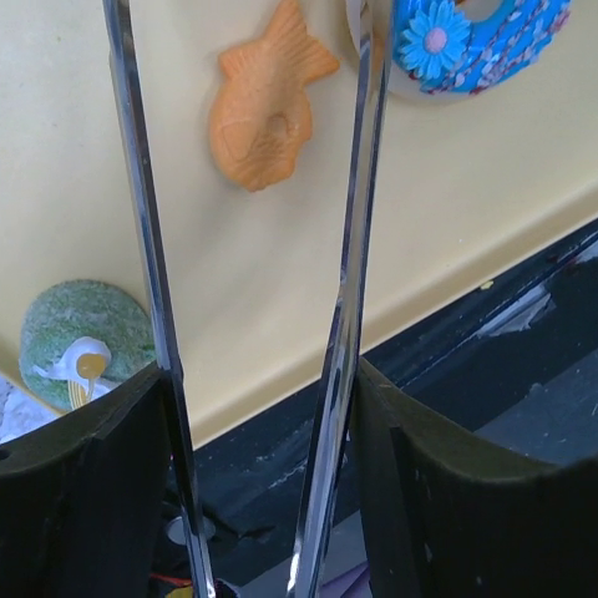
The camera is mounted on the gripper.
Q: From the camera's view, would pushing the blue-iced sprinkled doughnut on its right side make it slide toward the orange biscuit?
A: yes
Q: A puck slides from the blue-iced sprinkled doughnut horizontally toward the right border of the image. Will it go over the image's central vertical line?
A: no
